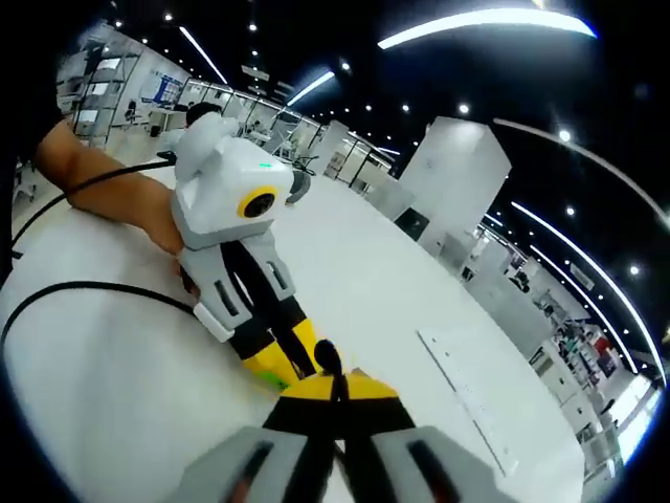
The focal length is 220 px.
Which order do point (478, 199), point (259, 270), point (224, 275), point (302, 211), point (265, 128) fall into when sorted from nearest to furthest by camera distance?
point (224, 275) < point (259, 270) < point (302, 211) < point (478, 199) < point (265, 128)

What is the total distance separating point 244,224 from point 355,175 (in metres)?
7.235

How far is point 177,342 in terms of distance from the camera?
13.2cm

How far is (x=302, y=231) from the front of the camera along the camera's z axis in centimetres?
45.2

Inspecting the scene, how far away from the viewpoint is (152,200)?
143mm

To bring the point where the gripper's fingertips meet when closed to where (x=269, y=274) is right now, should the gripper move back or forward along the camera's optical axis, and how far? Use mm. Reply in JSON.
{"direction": "forward", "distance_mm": 41}

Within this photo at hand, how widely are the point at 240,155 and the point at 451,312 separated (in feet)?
1.803

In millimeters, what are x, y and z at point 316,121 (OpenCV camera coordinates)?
(-665, -4832, 6125)

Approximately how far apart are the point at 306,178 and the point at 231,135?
1.527 feet

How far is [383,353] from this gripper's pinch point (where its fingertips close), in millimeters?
140

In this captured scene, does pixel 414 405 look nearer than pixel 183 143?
No

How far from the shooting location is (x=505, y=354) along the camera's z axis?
452 mm

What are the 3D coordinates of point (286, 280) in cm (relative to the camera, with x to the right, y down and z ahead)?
(-4.1, 1.1, 17.7)

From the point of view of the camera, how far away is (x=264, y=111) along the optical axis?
5386 mm

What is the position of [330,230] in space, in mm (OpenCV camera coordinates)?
(-16, -94, 551)

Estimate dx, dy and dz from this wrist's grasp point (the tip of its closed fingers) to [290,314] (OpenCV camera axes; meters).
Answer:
(-0.047, -0.019, 0.037)

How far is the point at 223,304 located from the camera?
0.437ft

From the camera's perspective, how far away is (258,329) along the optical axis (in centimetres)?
14.1

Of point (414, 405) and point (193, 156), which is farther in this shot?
point (414, 405)

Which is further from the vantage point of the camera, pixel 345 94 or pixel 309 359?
pixel 345 94

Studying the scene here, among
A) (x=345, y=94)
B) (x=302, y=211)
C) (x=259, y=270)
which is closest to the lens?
(x=259, y=270)

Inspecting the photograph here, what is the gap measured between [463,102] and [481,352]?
3.213 m

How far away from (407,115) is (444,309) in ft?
14.883

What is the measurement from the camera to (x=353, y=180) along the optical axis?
266.29 inches

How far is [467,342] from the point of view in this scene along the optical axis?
15.61 inches

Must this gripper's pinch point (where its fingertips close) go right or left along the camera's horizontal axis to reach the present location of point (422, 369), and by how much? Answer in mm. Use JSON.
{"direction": "right", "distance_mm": 102}

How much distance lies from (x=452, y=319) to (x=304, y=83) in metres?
5.751
